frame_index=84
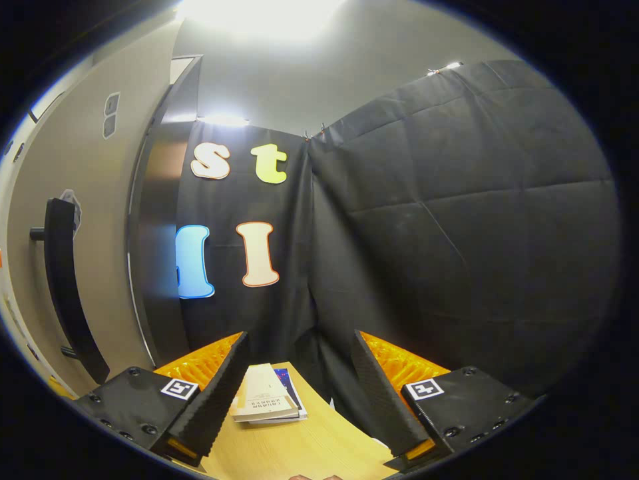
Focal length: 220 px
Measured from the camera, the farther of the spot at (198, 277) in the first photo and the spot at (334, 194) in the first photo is the spot at (334, 194) in the first photo.
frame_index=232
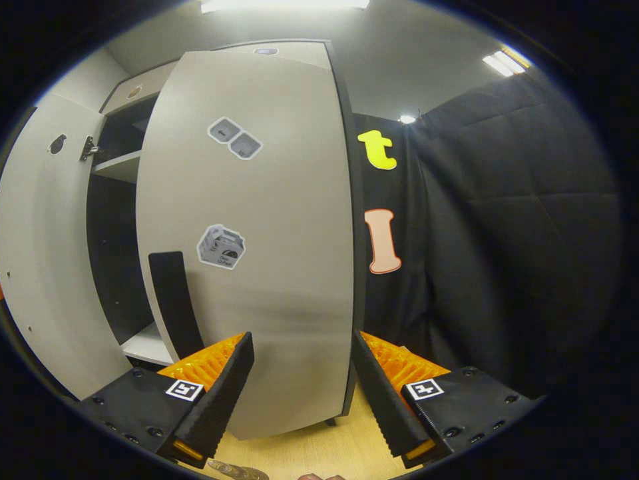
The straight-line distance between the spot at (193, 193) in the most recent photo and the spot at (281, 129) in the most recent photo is 0.145m.
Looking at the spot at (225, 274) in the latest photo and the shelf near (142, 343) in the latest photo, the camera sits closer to the spot at (225, 274) in the latest photo.
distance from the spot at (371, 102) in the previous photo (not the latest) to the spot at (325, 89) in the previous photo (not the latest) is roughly 1.280m
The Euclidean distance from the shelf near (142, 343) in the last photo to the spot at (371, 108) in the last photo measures 1.681m.
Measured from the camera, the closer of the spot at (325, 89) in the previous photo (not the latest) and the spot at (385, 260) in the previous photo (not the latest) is the spot at (385, 260) in the previous photo (not the latest).
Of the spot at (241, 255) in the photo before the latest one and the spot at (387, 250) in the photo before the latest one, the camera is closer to the spot at (387, 250) in the photo before the latest one.
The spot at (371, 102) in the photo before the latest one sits 0.759m from the camera.
